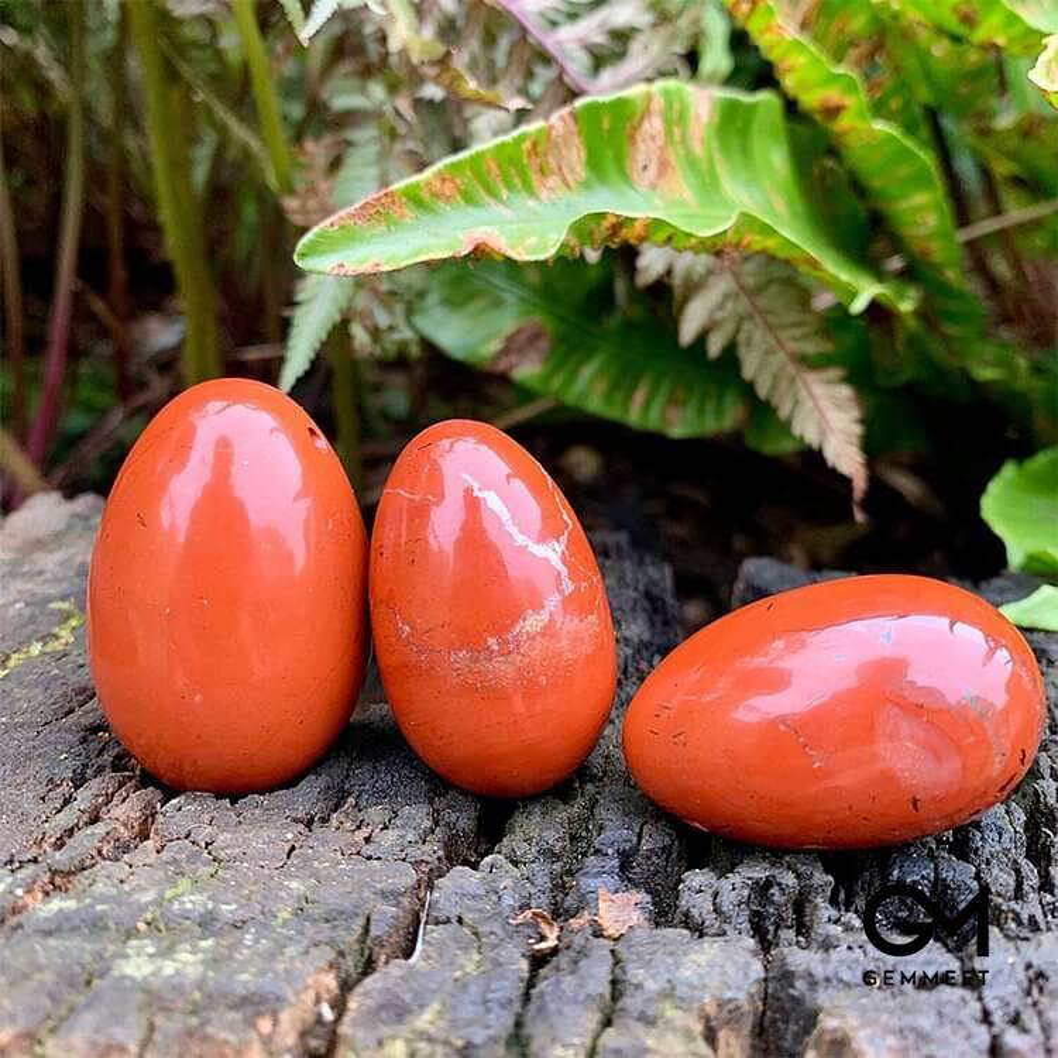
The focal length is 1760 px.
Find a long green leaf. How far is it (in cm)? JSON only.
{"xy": [610, 191], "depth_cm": 24.9}
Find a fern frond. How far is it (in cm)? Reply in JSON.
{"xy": [766, 343], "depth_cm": 28.4}
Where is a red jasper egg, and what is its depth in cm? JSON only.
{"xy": [841, 717], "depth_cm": 20.2}
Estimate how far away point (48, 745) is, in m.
0.222
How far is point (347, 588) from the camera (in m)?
0.215
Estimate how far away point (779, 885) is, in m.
0.202
